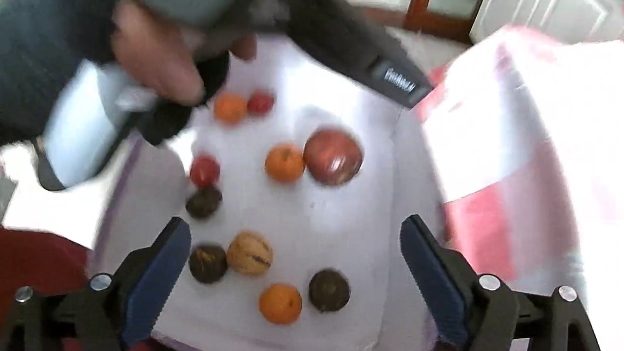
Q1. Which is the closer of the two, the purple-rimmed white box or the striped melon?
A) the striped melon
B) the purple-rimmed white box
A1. A

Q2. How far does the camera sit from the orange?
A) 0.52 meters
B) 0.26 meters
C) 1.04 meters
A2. B

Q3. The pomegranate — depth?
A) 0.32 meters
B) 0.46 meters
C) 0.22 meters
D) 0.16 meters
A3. A

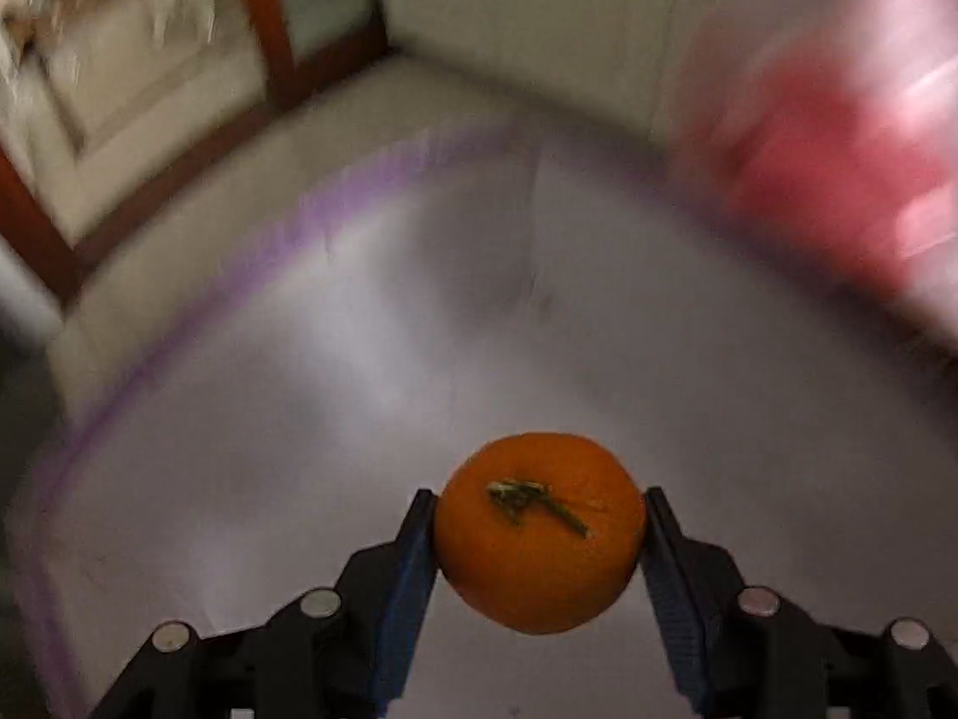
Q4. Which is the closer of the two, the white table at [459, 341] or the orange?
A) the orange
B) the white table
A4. A

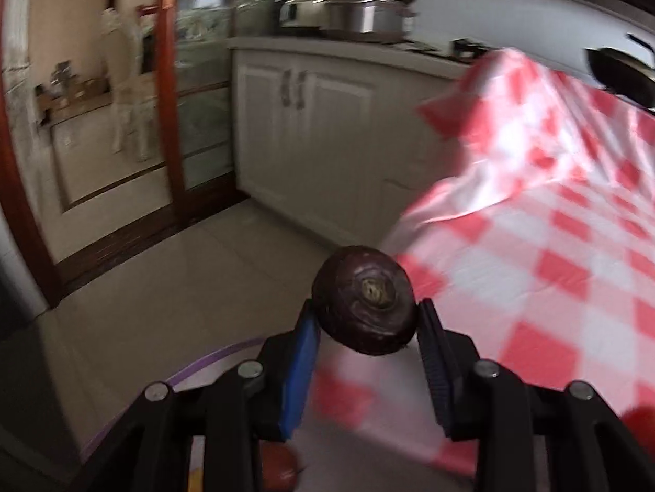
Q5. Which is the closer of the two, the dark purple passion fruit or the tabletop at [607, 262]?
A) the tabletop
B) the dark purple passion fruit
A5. B

